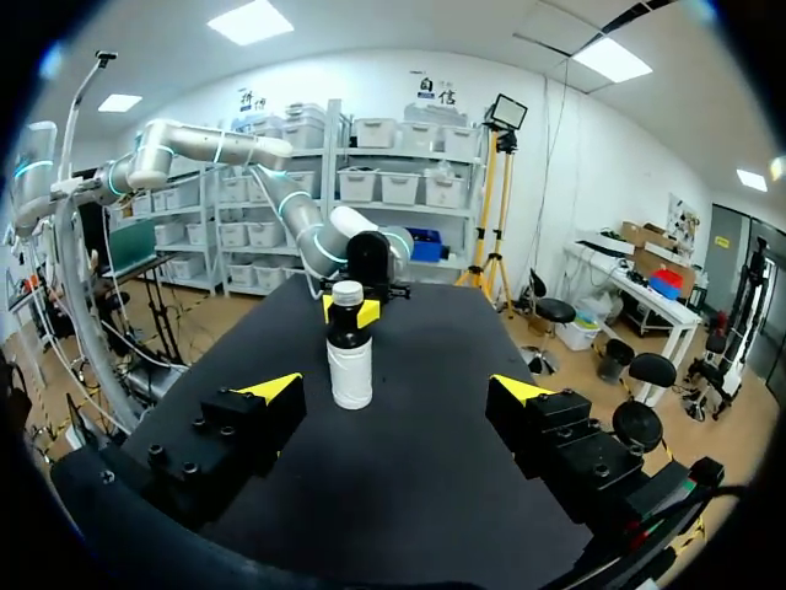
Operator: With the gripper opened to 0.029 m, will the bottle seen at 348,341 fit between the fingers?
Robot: no
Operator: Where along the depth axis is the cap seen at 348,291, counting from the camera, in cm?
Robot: Estimated at 31.9 cm.
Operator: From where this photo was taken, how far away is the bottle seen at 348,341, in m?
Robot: Somewhere near 0.329 m.
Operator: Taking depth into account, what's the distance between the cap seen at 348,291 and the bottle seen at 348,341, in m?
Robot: Around 0.065 m.
